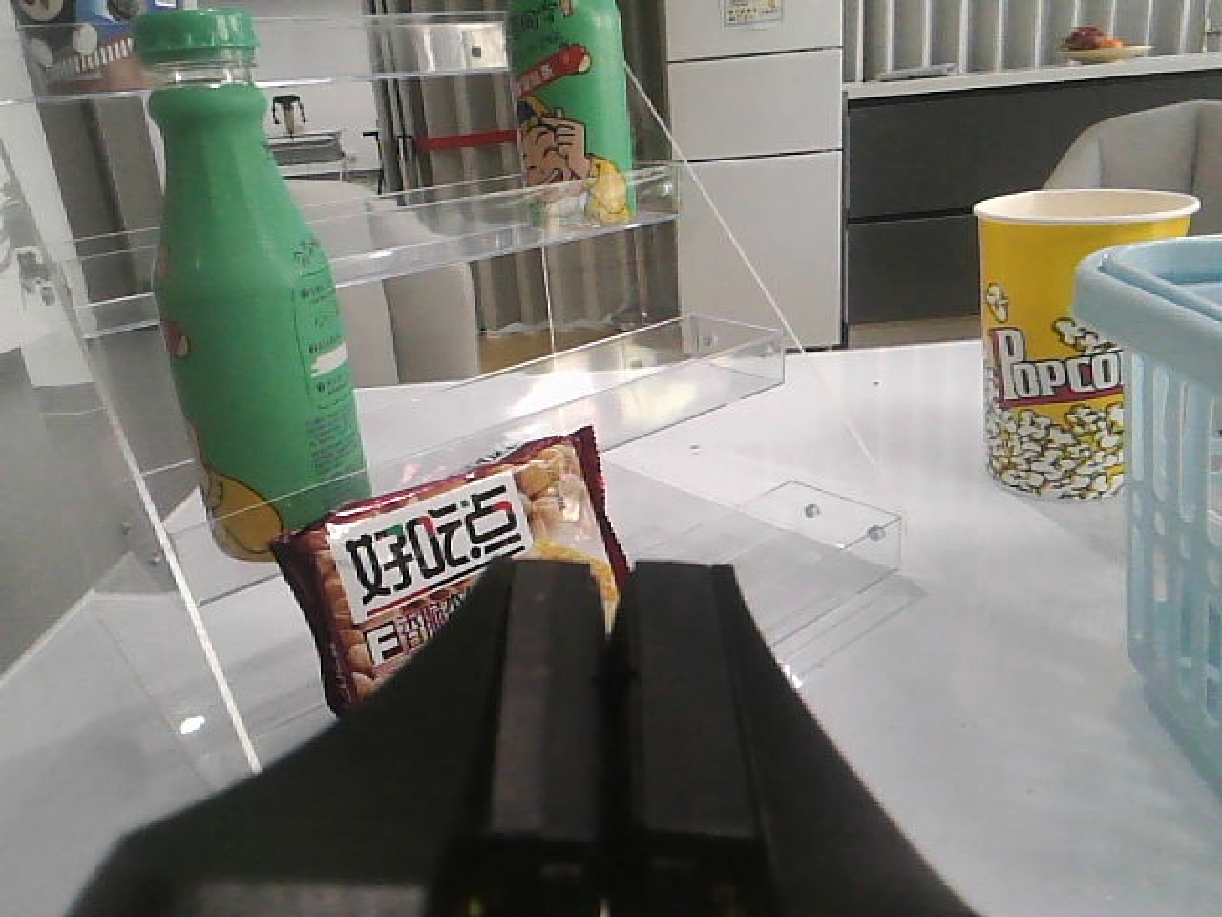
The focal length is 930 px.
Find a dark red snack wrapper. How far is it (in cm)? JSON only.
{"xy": [379, 572], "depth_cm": 34.2}
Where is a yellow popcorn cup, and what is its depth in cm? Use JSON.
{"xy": [1054, 396], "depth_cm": 56.3}
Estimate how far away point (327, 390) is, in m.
0.364
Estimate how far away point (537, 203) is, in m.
0.495
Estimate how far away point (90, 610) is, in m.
0.555
